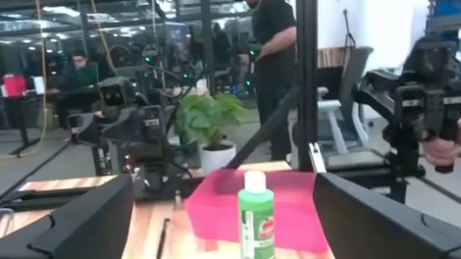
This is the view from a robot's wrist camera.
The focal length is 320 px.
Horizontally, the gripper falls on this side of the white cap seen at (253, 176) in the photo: left
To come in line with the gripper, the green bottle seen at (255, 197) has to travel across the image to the left.
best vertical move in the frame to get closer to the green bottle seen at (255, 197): down
